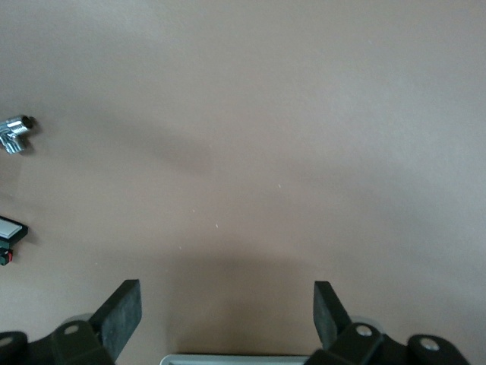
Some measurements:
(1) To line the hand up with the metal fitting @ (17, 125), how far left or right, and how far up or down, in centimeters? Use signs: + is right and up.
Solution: (-24.4, 11.4)
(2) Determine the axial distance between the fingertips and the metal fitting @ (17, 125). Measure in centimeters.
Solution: 17.2
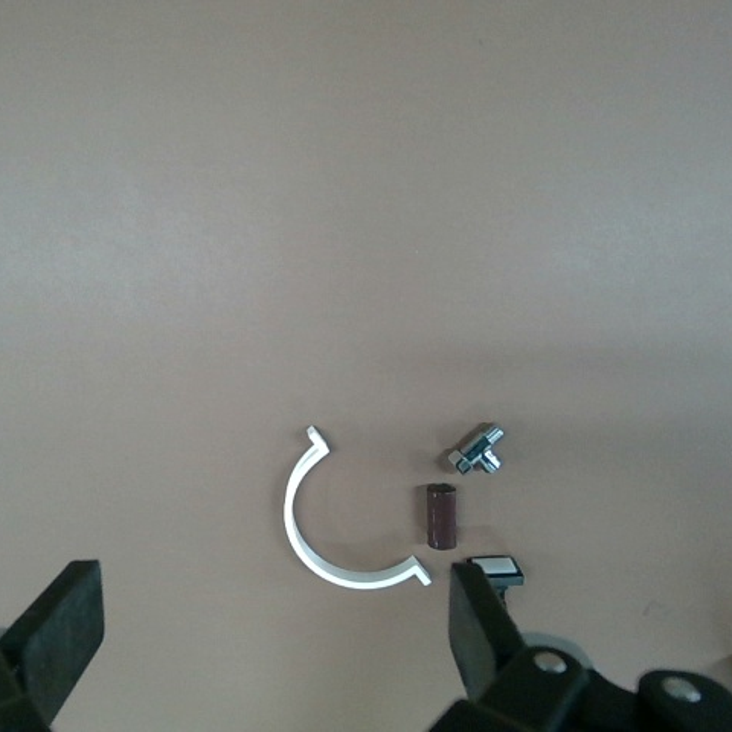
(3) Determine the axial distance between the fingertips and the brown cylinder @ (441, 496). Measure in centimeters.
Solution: 41.4
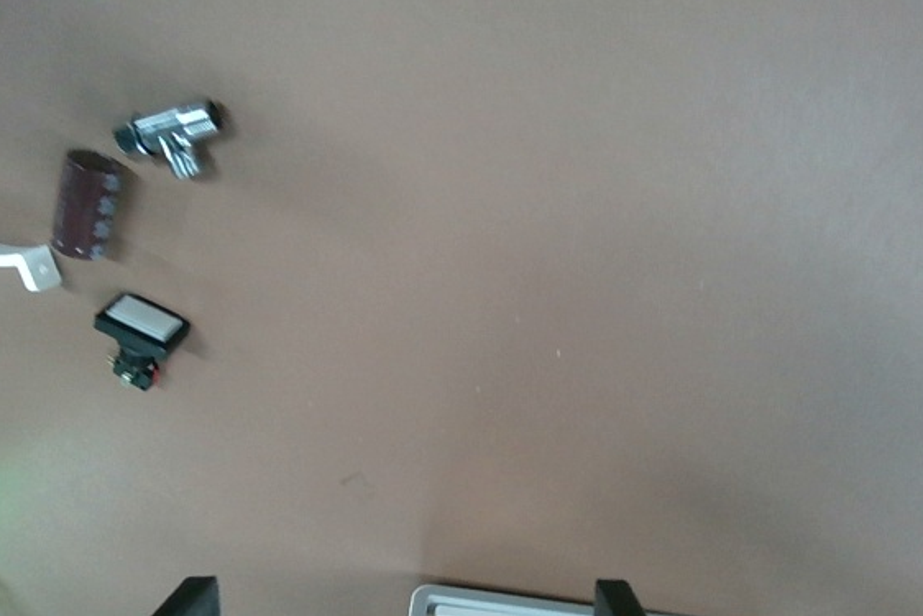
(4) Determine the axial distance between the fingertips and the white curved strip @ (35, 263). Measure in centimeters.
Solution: 25.3
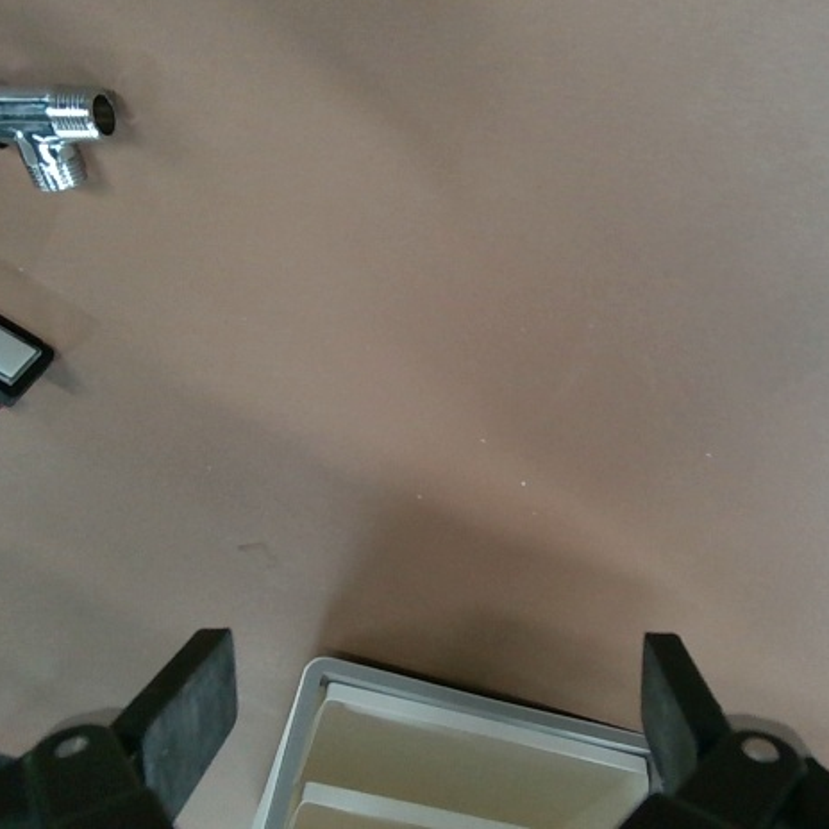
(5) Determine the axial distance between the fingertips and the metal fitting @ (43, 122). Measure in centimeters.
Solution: 10.2
